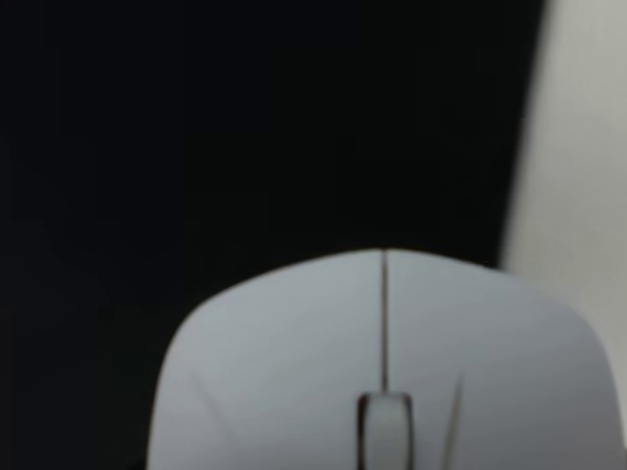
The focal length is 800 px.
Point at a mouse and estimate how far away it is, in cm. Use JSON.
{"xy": [386, 427], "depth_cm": 9.5}
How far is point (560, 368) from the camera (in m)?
0.10
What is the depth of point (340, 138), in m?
0.17
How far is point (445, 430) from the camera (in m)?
0.10
